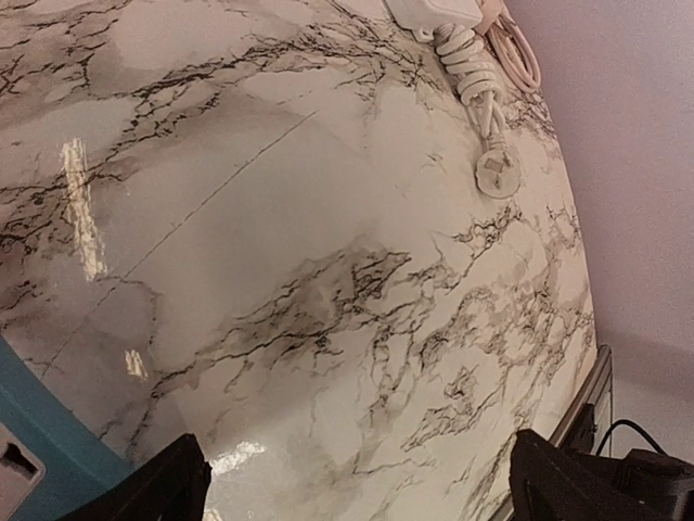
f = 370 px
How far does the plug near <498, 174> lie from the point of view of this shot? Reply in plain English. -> Somewhere near 0.219m.
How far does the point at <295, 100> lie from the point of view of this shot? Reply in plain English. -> Somewhere near 0.154m.
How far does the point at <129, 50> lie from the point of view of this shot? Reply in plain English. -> Somewhere near 0.109m.
